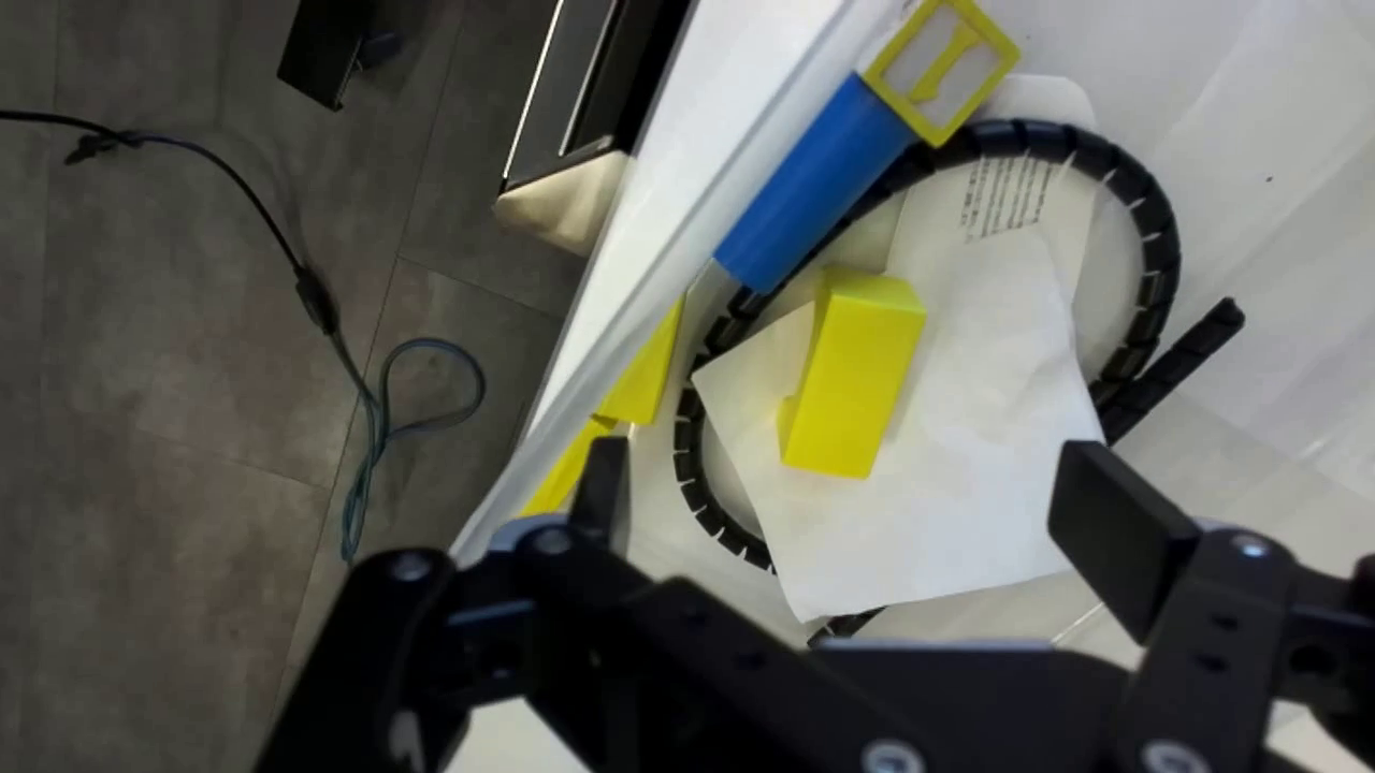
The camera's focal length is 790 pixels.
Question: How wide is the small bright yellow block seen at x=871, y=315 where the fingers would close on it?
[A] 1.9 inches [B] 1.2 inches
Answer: [B] 1.2 inches

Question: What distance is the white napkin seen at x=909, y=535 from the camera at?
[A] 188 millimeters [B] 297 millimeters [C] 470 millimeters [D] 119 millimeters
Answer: [B] 297 millimeters

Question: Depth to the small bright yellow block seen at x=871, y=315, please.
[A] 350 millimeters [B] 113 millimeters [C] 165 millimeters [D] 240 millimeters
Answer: [D] 240 millimeters

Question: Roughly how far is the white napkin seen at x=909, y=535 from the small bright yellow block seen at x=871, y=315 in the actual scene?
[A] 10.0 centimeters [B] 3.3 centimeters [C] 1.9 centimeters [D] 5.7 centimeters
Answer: [A] 10.0 centimeters

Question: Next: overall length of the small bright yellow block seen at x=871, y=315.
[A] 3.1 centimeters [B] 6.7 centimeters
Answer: [B] 6.7 centimeters

